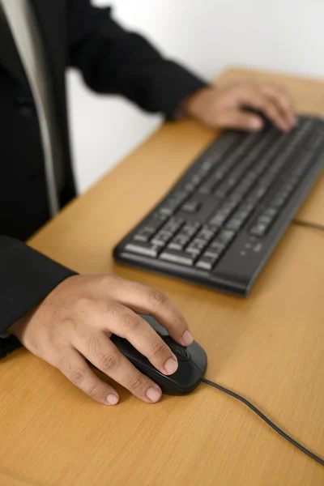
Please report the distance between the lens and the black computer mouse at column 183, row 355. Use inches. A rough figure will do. 31 inches
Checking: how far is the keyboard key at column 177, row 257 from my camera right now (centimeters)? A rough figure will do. 91 centimeters
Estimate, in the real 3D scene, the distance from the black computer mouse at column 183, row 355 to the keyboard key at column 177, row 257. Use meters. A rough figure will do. 0.15 meters
